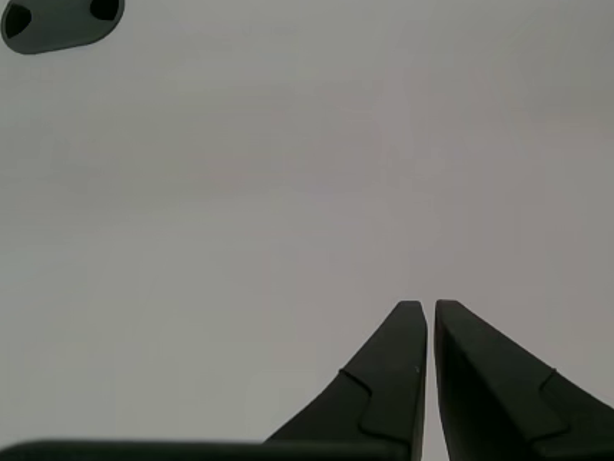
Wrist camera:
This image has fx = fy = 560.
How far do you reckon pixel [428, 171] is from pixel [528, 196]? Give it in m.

approx. 0.064 meters

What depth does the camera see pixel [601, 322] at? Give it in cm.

approx. 30.3 centimeters

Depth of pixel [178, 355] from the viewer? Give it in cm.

approx. 36.6 centimeters

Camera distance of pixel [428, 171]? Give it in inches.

approx. 13.7 inches

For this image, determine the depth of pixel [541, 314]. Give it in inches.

approx. 12.3 inches

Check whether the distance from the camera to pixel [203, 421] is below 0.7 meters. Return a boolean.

true

